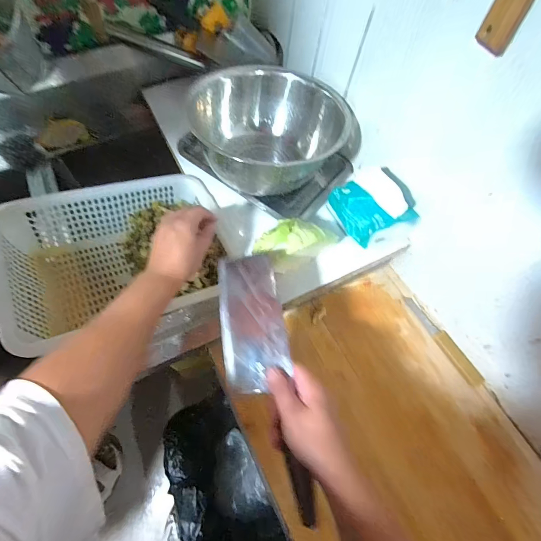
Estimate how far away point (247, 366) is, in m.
0.35
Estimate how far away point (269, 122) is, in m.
0.49
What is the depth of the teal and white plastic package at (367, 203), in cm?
53.2
